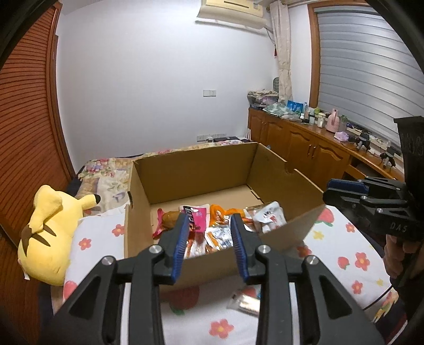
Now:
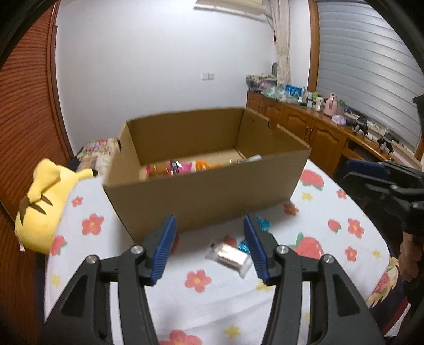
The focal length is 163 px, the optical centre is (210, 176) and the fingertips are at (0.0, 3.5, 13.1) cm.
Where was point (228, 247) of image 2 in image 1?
[248, 299]
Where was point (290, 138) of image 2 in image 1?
[308, 184]
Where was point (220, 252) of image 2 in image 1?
[241, 303]
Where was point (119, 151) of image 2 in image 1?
[130, 206]
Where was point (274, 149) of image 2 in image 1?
[290, 190]
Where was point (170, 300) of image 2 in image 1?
out of view
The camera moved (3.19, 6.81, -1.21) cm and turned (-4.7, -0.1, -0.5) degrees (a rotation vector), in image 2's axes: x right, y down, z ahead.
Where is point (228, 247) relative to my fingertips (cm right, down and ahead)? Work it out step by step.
Same point in image 1: (248, 299)
Lens distortion: too large to triangulate
Depth by eye ≈ 21.9 cm
Right of the camera ≈ 2.5 cm
Down from the camera ≈ 10.3 cm
Offset = (right, down, depth) − fingertips = (2.5, 10.3, 21.9) − (0.0, 3.5, 13.1) = (2.5, 6.8, 8.8) cm
Would closing now pinch that exact spot? no
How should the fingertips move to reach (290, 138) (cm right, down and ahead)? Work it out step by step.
Same point in image 1: (308, 184)
Lens distortion: too large to triangulate
Depth by eye ≈ 27.7 cm
Right of the camera ≈ 15.2 cm
Down from the camera ≈ -7.1 cm
Offset = (right, down, depth) − fingertips = (15.2, -7.1, 27.7) − (0.0, 3.5, 13.1) = (15.2, -10.6, 14.6) cm
Would closing now pinch that exact spot? no
